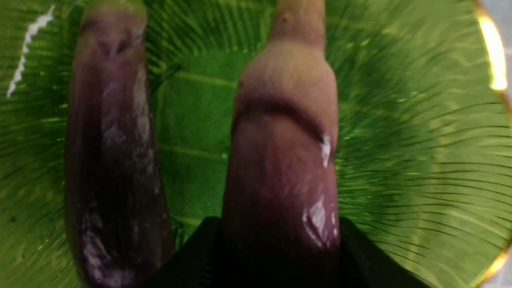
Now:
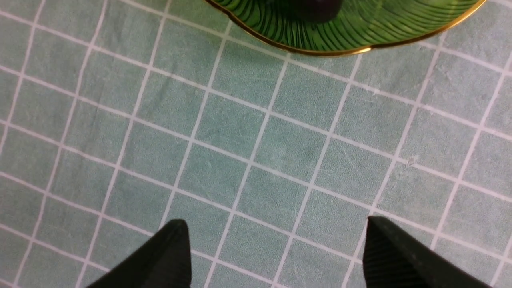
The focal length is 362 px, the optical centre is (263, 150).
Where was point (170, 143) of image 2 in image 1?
out of view
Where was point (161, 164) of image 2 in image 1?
out of view
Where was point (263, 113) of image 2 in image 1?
out of view
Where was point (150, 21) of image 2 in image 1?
out of view
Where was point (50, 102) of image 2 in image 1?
out of view
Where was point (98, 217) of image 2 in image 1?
out of view
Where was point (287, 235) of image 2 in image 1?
out of view
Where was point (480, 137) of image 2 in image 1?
out of view
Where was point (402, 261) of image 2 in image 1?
on the gripper
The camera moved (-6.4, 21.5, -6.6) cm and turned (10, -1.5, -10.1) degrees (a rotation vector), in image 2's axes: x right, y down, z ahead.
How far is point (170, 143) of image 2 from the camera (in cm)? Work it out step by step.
Match in image 1: out of view, so can't triangulate
Depth by eye: about 27.5 cm
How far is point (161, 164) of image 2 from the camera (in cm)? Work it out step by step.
Match in image 1: out of view, so can't triangulate
Depth by eye: about 27.7 cm
